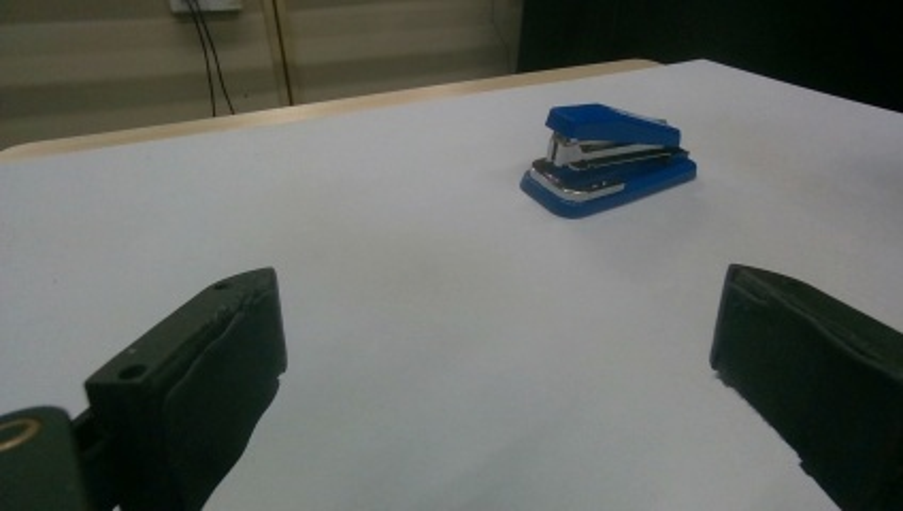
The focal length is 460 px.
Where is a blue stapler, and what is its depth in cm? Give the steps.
Position in the image: (616, 158)
Edges: (523, 178), (672, 128)
Span in pixels = √((672 - 523)² + (178 - 128)²) = 157 px
Physical span ≈ 11.1 cm
Depth = focal length × physical span / span in pixels = 460 × 11.1 / 157 = 32.5 cm
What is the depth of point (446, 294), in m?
0.23
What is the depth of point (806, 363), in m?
0.07
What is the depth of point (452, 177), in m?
0.33
